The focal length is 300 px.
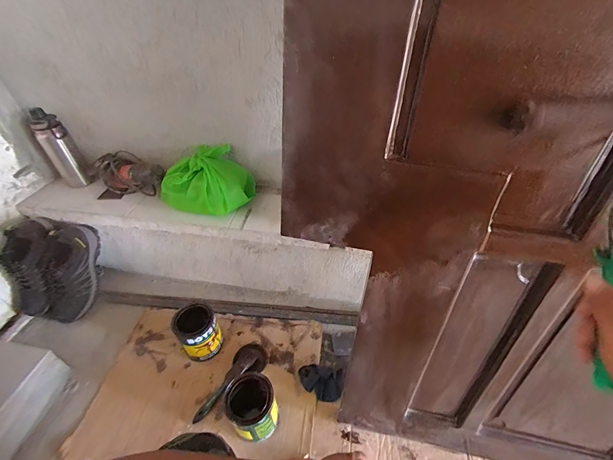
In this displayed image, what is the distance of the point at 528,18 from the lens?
28.9 cm

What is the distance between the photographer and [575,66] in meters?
0.296

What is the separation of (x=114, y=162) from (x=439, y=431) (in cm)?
108.2

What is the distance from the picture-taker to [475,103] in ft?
1.078

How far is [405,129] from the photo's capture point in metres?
0.354

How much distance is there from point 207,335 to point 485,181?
2.328 feet

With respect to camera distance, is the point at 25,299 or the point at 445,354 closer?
the point at 445,354

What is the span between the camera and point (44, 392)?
2.468 ft

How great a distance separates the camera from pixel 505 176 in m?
0.356

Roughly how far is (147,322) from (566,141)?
3.455 ft

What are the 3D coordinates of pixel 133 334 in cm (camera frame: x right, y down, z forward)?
(-52.1, 31.4, 91.4)

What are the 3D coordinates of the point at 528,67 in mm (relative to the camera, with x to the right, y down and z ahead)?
(222, -162, 303)

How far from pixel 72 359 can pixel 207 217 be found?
58.2 centimetres

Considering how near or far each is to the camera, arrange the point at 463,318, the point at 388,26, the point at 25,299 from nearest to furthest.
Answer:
the point at 388,26, the point at 463,318, the point at 25,299

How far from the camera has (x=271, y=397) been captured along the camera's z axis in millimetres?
644

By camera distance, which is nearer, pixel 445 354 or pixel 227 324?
pixel 445 354

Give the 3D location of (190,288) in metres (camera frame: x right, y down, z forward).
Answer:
(-0.411, 0.207, 1.080)

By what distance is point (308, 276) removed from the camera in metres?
0.918

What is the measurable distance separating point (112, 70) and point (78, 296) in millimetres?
655

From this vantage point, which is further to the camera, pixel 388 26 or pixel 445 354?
pixel 445 354

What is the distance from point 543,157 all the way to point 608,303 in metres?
0.164

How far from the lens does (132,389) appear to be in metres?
0.806

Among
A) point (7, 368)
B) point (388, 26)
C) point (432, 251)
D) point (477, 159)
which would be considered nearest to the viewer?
point (388, 26)
